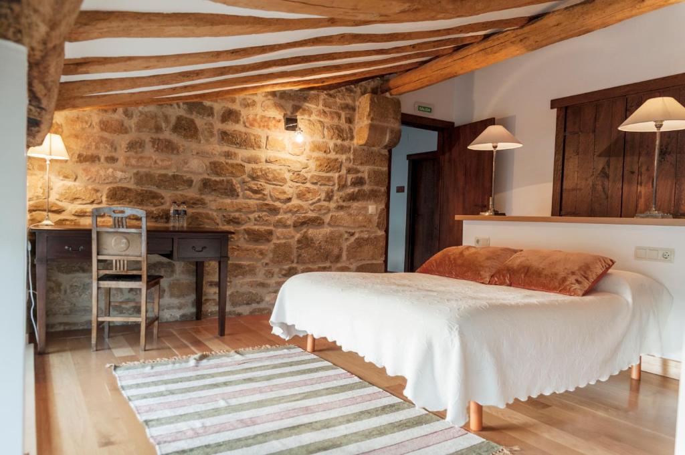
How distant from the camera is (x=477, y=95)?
5.66m

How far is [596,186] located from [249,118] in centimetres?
336

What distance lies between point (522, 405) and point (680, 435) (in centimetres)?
100

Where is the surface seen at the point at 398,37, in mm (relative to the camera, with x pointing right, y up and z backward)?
(398, 1359, -3326)

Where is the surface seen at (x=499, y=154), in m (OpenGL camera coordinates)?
(1.82, 0.85, -5.43)

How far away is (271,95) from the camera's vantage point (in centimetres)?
454

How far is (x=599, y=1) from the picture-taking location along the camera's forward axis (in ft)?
10.4

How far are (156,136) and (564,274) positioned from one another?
10.9 feet

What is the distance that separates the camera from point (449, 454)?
183 centimetres

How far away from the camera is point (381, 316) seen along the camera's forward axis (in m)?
2.24

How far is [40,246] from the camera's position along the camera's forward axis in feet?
9.95

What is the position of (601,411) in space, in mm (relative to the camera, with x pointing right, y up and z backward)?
(1308, -929, -2355)

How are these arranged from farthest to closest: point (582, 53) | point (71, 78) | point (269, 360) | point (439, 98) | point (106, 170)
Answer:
1. point (439, 98)
2. point (582, 53)
3. point (106, 170)
4. point (269, 360)
5. point (71, 78)

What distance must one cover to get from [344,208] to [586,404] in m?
3.13

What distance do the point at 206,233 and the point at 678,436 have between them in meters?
2.97

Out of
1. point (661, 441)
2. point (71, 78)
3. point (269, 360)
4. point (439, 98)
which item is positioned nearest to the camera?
point (661, 441)

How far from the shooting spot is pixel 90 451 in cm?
180

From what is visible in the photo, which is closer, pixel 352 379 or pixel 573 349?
pixel 573 349

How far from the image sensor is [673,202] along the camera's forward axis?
152 inches

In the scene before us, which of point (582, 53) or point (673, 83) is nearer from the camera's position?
point (673, 83)

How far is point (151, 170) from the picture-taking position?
3982mm

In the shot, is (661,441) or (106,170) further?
(106,170)

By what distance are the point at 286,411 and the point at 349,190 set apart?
318cm
